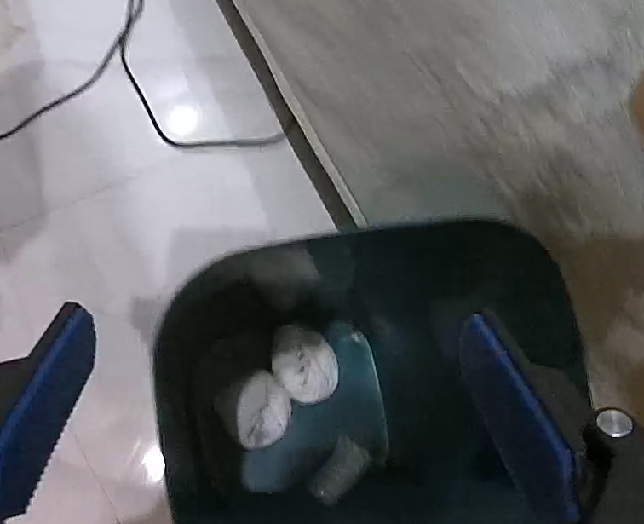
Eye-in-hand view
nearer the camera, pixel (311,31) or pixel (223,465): pixel (311,31)
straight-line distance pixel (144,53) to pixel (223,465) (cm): 45
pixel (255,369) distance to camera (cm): 47
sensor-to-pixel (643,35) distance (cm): 18
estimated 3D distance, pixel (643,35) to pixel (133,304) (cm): 46
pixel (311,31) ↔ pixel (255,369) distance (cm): 30
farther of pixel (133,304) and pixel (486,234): pixel (133,304)
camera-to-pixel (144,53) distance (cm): 54
